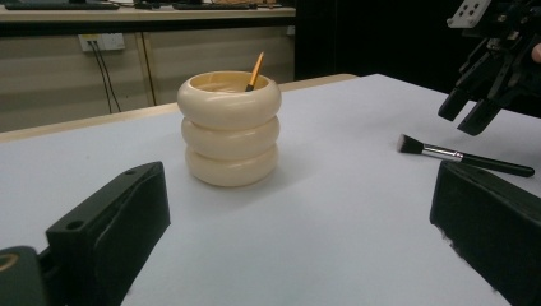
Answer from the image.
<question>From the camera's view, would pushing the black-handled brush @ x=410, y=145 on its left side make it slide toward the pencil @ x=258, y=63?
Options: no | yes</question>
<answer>no</answer>
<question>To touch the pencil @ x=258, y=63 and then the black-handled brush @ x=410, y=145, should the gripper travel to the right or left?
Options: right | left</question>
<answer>right</answer>
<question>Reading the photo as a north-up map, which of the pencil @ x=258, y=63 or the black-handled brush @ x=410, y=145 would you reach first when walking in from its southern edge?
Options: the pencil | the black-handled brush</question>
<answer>the black-handled brush</answer>
